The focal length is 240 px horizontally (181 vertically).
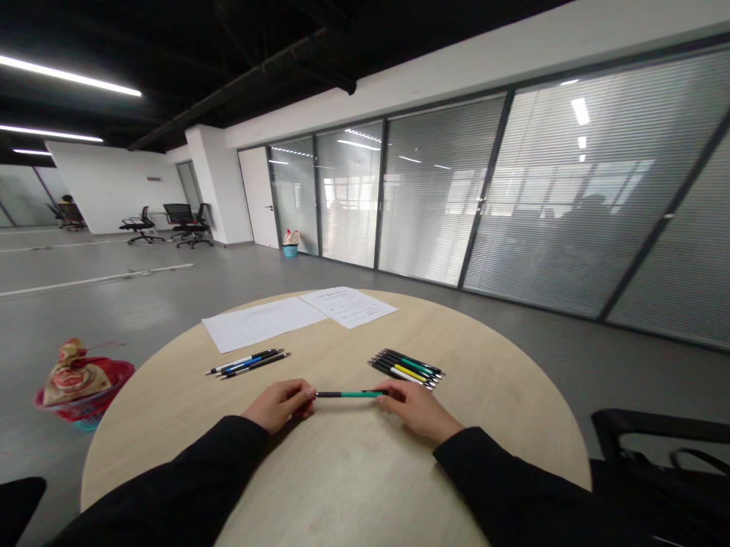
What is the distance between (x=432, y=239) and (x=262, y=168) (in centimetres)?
462.2

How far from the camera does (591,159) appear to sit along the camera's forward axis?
20.781 feet

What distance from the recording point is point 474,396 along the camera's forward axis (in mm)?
459

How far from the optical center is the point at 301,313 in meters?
0.737

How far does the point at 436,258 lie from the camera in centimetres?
559.2

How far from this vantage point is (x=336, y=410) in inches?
16.27

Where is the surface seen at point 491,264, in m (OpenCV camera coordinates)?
(1.465, -0.133, 2.914)

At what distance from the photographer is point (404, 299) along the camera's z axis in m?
0.935

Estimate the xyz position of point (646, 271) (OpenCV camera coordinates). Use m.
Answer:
(2.044, -0.019, 1.883)

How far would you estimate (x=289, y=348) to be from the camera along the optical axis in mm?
569

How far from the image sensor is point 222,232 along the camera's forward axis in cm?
546.8

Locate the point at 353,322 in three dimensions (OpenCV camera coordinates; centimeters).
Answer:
(-3.4, 19.0, 70.1)

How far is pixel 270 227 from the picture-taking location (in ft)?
16.332

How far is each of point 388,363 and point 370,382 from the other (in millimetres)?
84

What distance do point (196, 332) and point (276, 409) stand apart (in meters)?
0.406
